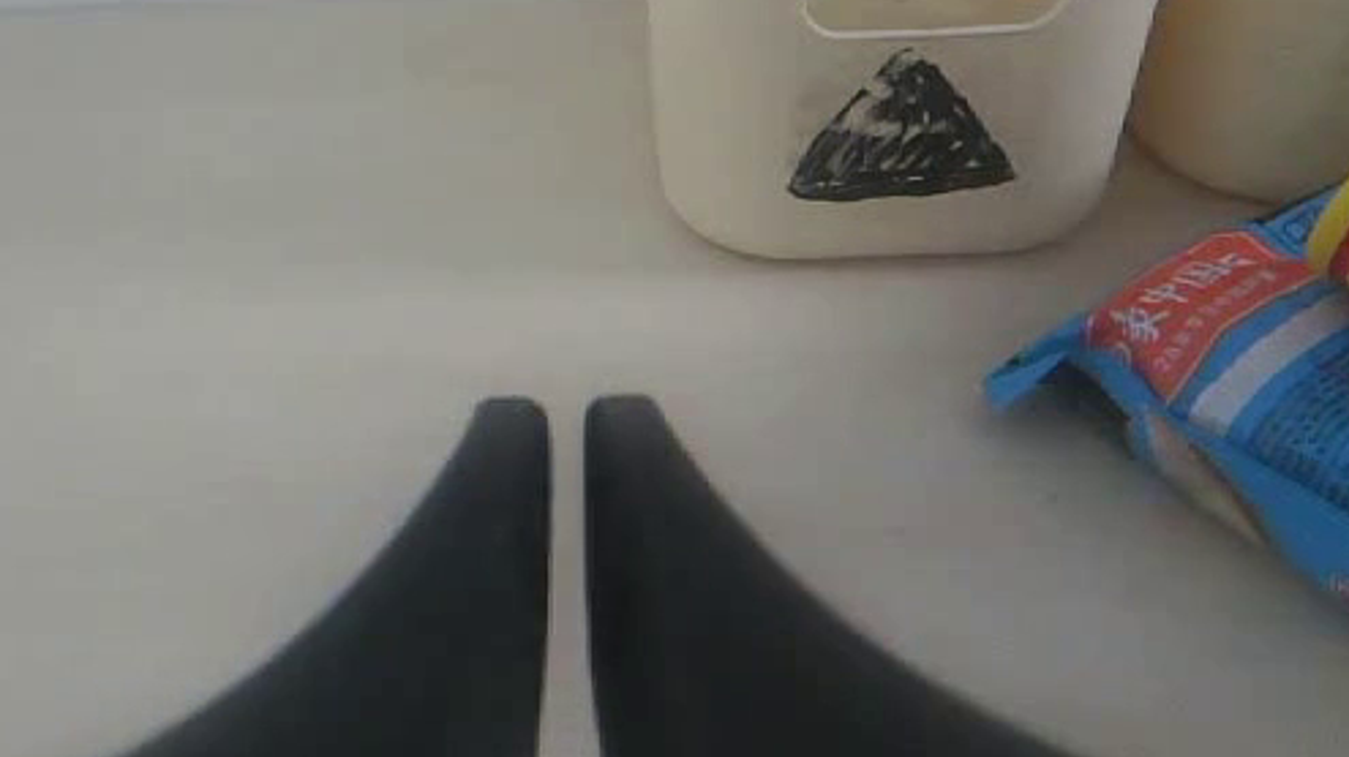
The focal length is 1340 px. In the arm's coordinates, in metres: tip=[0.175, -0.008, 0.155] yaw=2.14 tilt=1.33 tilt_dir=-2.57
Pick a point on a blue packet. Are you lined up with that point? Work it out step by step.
Blue packet: pixel (1290, 417)
Where the gripper would land, going straight down: below the picture
Error right in the picture ~ 0.161 m
Error up in the picture ~ 0.144 m
Picture right, in the arm's axes = (cos(yaw), sin(yaw)) = (cos(2.14), sin(2.14)) = (-0.539, 0.842)
Picture up, in the arm's axes = (-sin(yaw), cos(yaw)) = (-0.842, -0.539)
Move = error right * picture right + error up * picture up = 0.161 * (-0.539, 0.842) + 0.144 * (-0.842, -0.539) = (-0.208, 0.058) m
Target = tip + move = (0.175, -0.008) + (-0.208, 0.058) = (-0.033, 0.050) m
Length of the move = sqrt((-0.208)**2 + 0.058**2) = 0.216 m
Lined up (within 0.02 m)? 0.216 >= 0.02, so no
